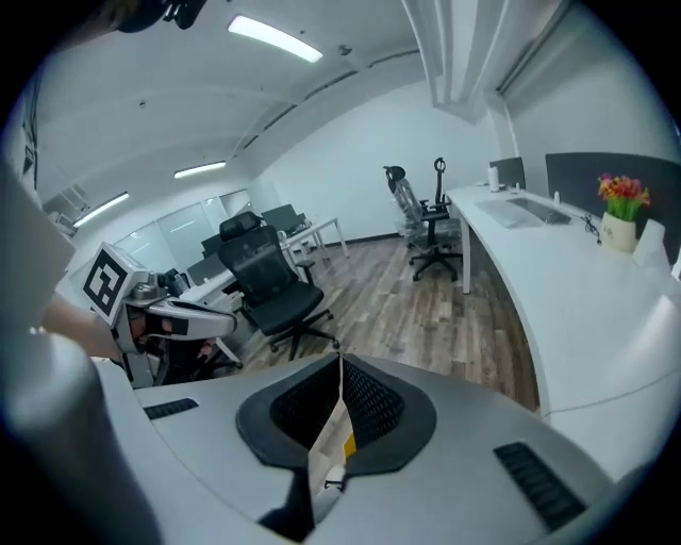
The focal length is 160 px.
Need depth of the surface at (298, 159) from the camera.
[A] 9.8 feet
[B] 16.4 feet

A

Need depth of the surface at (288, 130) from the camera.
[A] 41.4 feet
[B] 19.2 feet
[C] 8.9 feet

C

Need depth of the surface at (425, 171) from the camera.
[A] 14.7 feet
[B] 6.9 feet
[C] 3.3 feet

B

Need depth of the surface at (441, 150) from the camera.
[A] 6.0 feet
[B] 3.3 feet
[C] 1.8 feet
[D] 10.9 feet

A

